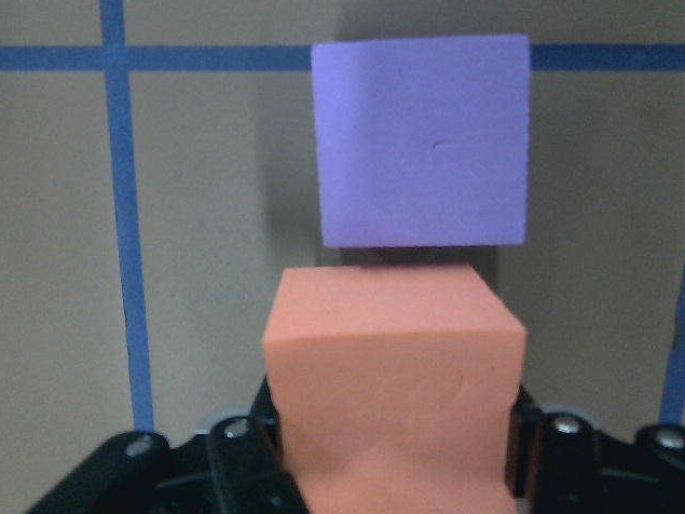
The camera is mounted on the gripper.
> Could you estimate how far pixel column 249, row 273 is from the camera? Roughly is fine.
22 cm.
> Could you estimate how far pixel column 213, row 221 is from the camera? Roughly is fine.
21 cm.
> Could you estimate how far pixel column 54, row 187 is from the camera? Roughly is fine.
21 cm.
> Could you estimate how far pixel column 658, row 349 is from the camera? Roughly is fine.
21 cm.
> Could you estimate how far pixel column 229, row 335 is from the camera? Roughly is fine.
22 cm.
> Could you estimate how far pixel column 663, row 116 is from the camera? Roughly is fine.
19 cm.
